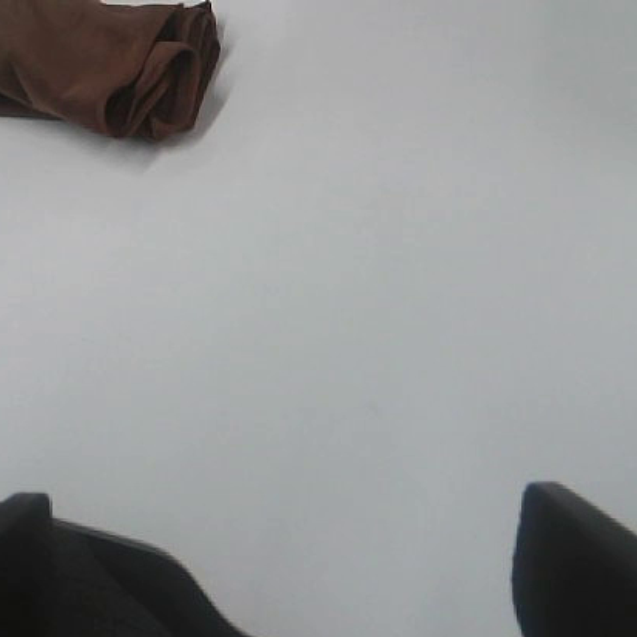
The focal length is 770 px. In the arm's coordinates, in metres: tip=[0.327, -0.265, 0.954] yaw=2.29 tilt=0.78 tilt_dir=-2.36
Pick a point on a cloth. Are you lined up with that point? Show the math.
Cloth: at (122, 70)
Going straight down, the gripper lands at: (296, 634)
Offset right in the image ≈ -0.098 m
Offset up in the image ≈ 0.309 m
Image right, in the arm's axes = (cos(yaw), sin(yaw)) = (cos(2.29), sin(2.29)) = (-0.659, 0.752)
Image up, in the arm's axes = (-sin(yaw), cos(yaw)) = (-0.752, -0.659)
Move = offset right · image right + offset up · image up = -0.098 · (-0.659, 0.752) + 0.309 · (-0.752, -0.659) = (-0.168, -0.277) m
New position = tip + move = (0.327, -0.265) + (-0.168, -0.277) = (0.159, -0.542) m
Length of the move = √((-0.168)² + (-0.277)²) = 0.324 m
Lined up (within 0.02 m)? 0.324 ≥ 0.02, so no
